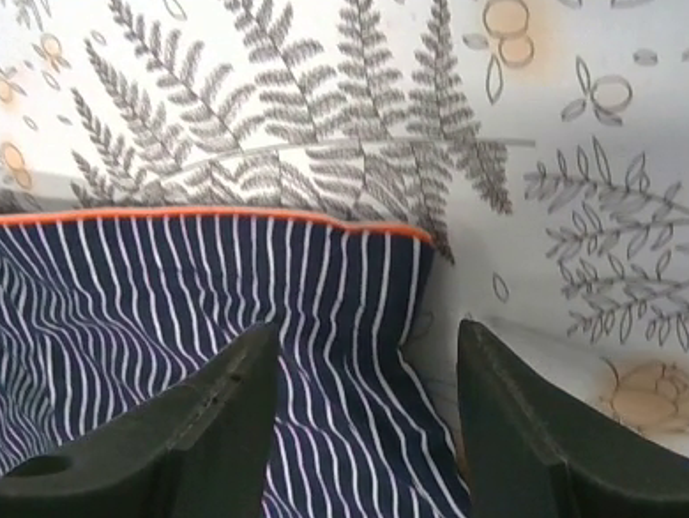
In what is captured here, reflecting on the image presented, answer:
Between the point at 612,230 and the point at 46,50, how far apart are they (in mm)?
167

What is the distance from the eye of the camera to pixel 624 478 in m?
0.068

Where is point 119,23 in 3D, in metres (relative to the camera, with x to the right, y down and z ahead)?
(-0.060, -0.062, 0.185)

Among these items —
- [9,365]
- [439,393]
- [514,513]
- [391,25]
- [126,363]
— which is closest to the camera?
[514,513]

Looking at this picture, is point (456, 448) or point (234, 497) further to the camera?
point (456, 448)

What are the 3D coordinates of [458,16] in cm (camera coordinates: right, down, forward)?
(2.2, -4.7, 13.3)

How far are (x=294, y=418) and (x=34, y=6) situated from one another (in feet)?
0.462

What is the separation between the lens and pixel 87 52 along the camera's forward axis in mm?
196

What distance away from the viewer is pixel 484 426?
110 millimetres

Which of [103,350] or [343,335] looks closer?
[343,335]

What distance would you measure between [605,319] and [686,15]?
6.1 cm

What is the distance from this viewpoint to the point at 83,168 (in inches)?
8.65

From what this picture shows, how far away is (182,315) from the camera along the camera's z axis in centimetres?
21.3

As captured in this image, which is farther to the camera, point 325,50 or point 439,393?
point 439,393

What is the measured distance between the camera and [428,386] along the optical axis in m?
0.176

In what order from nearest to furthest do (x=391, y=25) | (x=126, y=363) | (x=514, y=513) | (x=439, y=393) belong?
(x=514, y=513), (x=391, y=25), (x=439, y=393), (x=126, y=363)

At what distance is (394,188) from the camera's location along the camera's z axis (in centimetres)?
15.7

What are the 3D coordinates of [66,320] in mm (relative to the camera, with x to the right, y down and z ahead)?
(-98, 22, 248)

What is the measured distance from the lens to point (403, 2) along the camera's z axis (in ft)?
0.453

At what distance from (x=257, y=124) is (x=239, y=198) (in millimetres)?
24

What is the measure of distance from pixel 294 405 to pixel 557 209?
0.101 metres

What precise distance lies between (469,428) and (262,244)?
7.7cm

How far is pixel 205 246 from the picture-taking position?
7.64 inches
